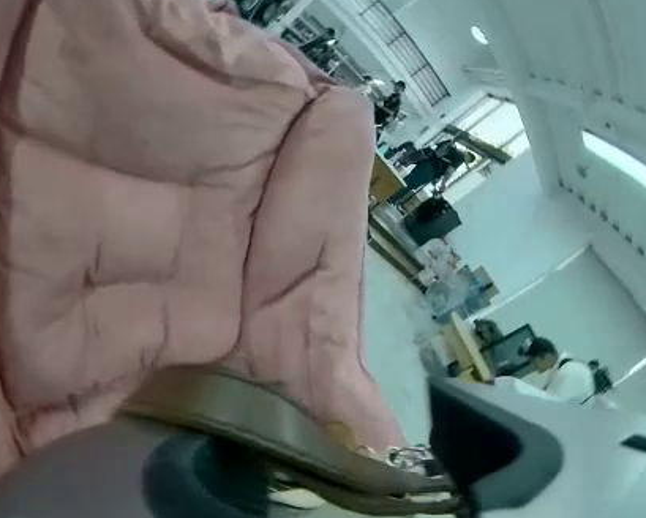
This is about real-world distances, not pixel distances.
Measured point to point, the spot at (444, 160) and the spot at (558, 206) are 1.96 m apart.
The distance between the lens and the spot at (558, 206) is 2.53 m.
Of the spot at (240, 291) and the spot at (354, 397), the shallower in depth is the spot at (354, 397).
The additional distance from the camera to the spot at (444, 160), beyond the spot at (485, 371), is 1.15 m.
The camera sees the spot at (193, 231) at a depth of 0.31 m.
